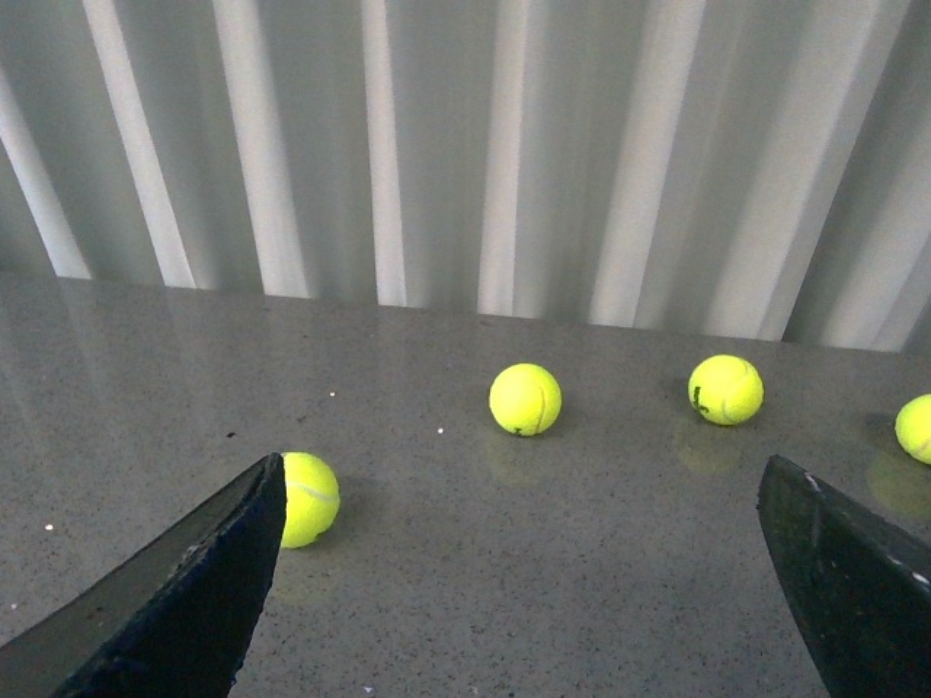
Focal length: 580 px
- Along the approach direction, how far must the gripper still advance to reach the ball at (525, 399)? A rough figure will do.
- 359 millimeters
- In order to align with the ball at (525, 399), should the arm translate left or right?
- right
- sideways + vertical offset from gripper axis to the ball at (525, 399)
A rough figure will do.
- right by 47 millimeters / down by 226 millimeters
